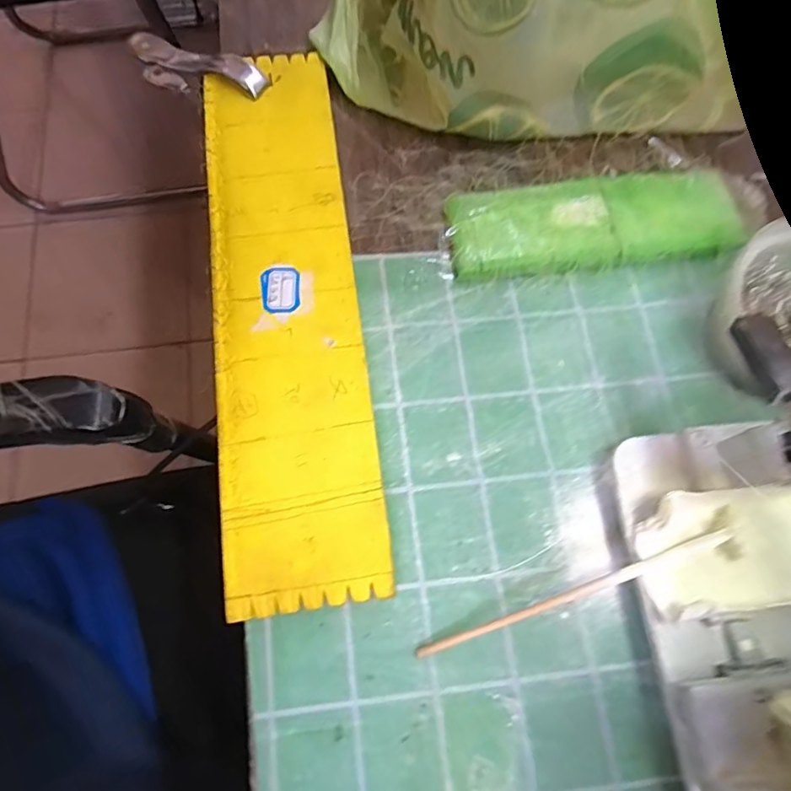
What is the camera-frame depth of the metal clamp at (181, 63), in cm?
37.1
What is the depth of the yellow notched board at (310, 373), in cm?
30.5
